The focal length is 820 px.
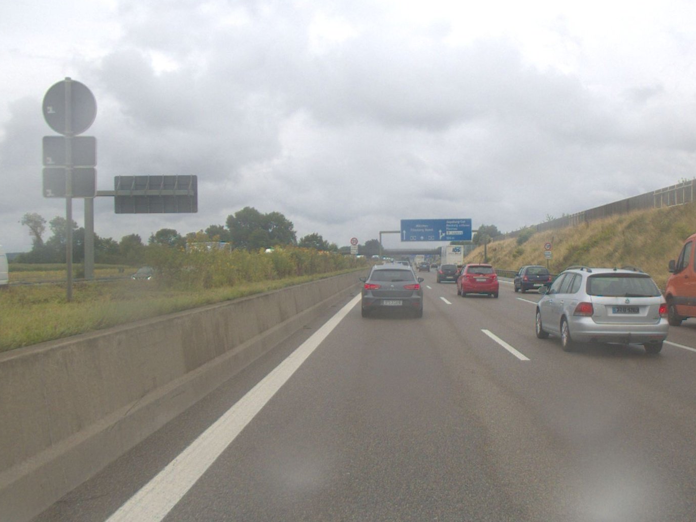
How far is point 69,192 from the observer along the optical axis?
39.0 feet

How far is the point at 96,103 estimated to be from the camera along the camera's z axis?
1196 centimetres

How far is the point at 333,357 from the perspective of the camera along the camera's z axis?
13.3 m

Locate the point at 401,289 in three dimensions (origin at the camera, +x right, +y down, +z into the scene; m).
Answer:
(1.38, 0.71, 21.10)

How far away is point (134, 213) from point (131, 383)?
63.6 metres

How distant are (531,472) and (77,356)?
3.39m

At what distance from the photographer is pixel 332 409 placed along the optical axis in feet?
28.4

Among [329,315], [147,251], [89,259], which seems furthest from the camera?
[89,259]

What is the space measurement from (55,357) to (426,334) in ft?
40.4

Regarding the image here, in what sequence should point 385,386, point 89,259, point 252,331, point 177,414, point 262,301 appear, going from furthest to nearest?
point 89,259, point 262,301, point 252,331, point 385,386, point 177,414

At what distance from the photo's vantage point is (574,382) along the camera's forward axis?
1035 centimetres

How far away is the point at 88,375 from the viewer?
6.17 m

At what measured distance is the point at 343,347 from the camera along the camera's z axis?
585 inches

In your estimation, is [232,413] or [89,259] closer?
[232,413]

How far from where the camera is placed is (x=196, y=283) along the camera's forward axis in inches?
707

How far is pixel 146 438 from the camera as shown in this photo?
708 centimetres

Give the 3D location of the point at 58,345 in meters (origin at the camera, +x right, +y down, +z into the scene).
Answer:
(-1.99, 0.55, 5.81)

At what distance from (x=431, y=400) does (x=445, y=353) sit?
4.72 metres

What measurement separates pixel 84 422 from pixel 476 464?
113 inches

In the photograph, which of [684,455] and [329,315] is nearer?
[684,455]

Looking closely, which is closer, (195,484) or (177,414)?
(195,484)

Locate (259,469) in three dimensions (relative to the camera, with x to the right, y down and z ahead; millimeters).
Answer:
(-646, 1467, 6106)

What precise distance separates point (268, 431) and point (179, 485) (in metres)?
1.88
